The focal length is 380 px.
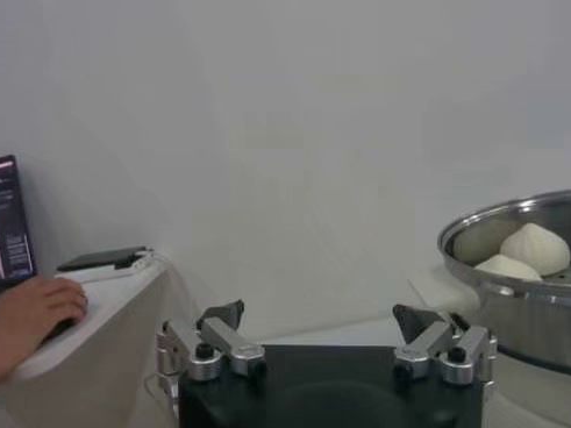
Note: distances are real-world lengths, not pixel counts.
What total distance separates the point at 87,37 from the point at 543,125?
31.53 inches

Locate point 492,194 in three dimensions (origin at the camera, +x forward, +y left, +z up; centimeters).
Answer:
(64.7, -36.1, 3.3)

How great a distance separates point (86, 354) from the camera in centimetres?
81.1

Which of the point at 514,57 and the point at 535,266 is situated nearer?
the point at 535,266

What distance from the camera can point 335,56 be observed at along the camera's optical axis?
640mm

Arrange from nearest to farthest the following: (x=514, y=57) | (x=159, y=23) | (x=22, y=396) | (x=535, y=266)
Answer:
(x=535, y=266), (x=514, y=57), (x=159, y=23), (x=22, y=396)

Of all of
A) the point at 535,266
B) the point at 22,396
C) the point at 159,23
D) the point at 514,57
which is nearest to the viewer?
the point at 535,266

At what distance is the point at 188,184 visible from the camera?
28.31 inches

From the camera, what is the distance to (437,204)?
663 mm

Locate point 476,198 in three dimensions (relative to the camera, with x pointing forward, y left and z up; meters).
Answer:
(0.652, -0.335, 0.028)

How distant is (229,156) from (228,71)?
0.15 meters

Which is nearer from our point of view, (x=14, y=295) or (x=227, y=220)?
(x=14, y=295)

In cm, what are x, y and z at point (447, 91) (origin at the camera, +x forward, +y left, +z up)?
(62.3, -27.0, 20.4)

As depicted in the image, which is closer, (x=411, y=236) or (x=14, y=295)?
(x=14, y=295)

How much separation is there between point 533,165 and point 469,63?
204mm

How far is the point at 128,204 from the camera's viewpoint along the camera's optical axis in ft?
2.44

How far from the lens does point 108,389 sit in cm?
81.6

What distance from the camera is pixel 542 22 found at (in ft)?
1.89

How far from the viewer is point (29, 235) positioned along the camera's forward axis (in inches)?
29.90

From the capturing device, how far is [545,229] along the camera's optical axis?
47.6 centimetres

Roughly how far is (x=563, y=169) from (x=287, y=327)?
56.3 cm

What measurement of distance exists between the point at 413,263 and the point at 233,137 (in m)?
0.40

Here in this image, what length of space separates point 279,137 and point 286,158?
0.04m
